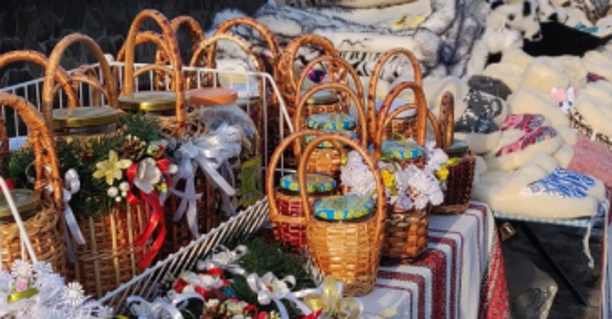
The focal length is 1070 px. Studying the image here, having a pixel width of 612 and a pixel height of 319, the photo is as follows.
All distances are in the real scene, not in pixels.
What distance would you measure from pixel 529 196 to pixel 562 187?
0.13m

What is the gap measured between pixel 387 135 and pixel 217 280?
1092mm

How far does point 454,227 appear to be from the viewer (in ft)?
10.0

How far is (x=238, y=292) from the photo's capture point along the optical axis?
230 cm

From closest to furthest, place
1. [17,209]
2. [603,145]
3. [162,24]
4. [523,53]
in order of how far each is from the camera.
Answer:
1. [17,209]
2. [162,24]
3. [603,145]
4. [523,53]

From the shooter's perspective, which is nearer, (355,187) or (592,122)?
(355,187)

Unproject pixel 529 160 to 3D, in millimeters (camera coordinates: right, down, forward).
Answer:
(793, 4, 3762)

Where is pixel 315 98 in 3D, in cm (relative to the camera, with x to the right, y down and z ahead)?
(3, -19, 332)

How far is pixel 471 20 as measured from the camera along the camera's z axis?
5.01 meters

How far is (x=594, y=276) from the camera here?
17.4ft

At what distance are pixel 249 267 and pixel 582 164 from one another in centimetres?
184

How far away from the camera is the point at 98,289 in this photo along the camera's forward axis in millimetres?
2250

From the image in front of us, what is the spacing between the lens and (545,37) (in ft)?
17.4

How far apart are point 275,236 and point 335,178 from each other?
0.23 m

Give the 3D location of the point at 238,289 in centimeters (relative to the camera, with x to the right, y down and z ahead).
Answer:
(-14, 28, 231)

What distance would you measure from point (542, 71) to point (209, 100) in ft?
7.08

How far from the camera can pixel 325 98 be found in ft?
11.0

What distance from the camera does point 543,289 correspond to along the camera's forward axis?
3.80 meters

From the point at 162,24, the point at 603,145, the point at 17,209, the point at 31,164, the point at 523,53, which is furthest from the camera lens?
the point at 523,53

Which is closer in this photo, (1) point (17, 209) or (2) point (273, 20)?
(1) point (17, 209)

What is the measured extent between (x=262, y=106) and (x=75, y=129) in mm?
897

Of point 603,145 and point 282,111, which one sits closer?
point 282,111

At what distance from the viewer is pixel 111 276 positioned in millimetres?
2254
